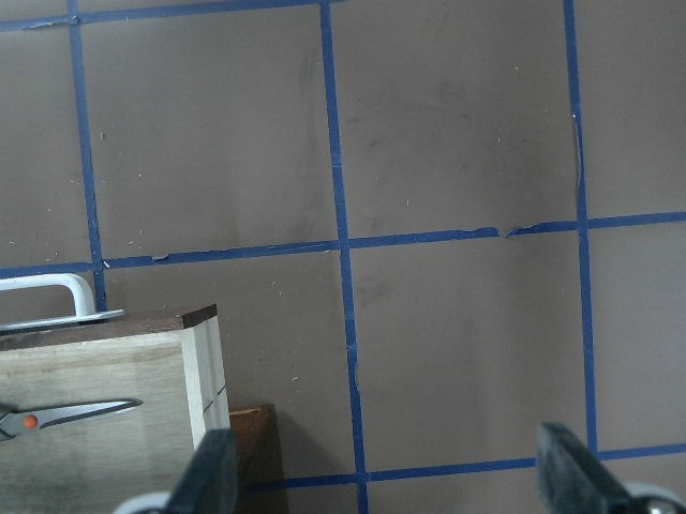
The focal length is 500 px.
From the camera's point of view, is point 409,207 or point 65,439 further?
point 409,207

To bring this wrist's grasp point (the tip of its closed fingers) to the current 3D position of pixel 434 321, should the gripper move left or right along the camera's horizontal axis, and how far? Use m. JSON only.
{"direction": "right", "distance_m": 0.078}

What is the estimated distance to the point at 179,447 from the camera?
1.228 feet

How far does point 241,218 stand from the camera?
0.491m

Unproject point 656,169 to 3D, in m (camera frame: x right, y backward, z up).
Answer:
(0.311, -0.494, 0.089)

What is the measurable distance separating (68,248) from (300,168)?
0.243m

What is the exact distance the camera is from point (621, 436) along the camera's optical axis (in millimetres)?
510

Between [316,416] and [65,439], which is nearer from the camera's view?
[65,439]

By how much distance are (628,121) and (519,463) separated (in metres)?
0.361

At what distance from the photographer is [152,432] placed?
14.76 inches

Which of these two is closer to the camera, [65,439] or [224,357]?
[65,439]

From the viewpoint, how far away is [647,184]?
495mm

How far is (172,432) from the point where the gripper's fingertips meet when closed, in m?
0.267

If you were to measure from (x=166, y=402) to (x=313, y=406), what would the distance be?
0.556 ft

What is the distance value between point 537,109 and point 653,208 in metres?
0.153

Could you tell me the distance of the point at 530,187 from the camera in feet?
1.619

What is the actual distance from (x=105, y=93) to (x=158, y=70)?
0.056 m

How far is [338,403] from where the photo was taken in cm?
50.3

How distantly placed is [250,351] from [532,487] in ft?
1.055

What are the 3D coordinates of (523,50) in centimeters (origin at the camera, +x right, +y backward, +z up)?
(17.5, -48.6, 20.4)

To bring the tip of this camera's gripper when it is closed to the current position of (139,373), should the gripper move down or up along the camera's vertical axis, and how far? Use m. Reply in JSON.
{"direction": "down", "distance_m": 0.029}

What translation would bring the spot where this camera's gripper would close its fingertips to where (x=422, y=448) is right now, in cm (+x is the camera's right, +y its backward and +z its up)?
(6.8, -34.7, -13.6)

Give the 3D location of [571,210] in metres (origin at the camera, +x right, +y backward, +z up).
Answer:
(0.227, -0.495, 0.048)

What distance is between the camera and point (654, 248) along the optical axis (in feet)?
1.637

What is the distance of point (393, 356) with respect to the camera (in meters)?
0.502
